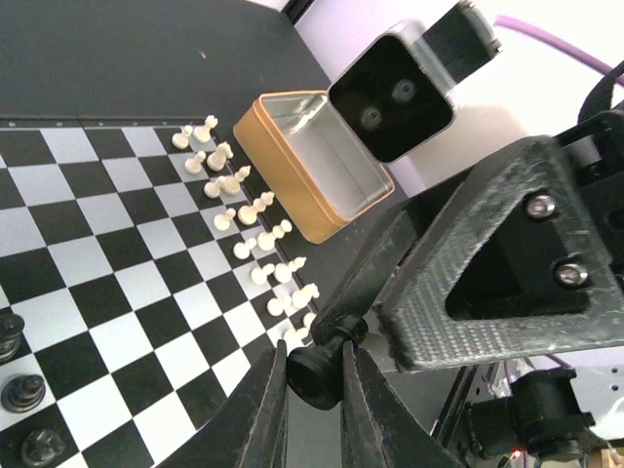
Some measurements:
In this image, which is closer: the black pawn @ x=318, y=376 or pixel x=453, y=108? From the camera's viewpoint, the closer of the black pawn @ x=318, y=376 and pixel x=453, y=108 is the black pawn @ x=318, y=376.
In this image, which is closer: pixel x=132, y=111 or pixel x=507, y=426? From the camera's viewpoint, the closer of pixel x=132, y=111 and pixel x=507, y=426 is pixel x=132, y=111.
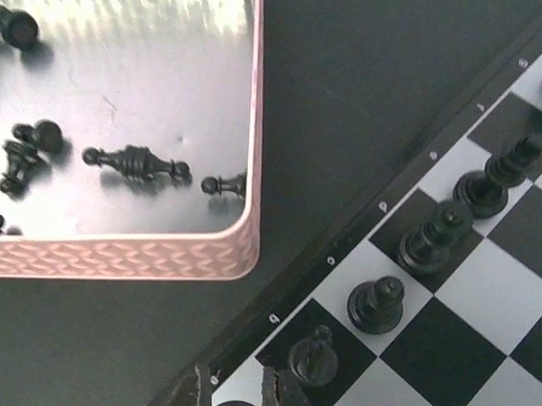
In this image, which is closer: pixel x=10, y=308 or the board @ x=467, y=392? From the camera's viewpoint, the closer of pixel x=10, y=308 and the board @ x=467, y=392 is the board @ x=467, y=392.
In this image, which is closer: pixel x=232, y=387 or pixel x=396, y=184? From the camera's viewpoint, the closer of pixel x=232, y=387 and pixel x=396, y=184 is pixel x=232, y=387.
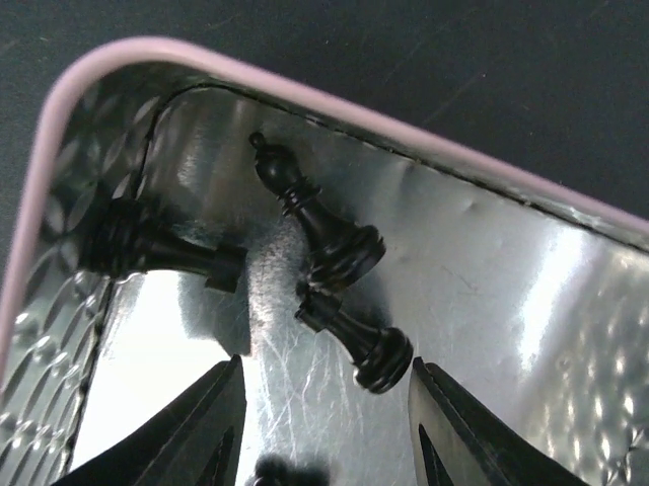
In this image, which is closer: pixel x=275, y=63 or pixel x=354, y=463? From the camera's viewpoint, the closer of pixel x=275, y=63 and pixel x=354, y=463 is pixel x=275, y=63.
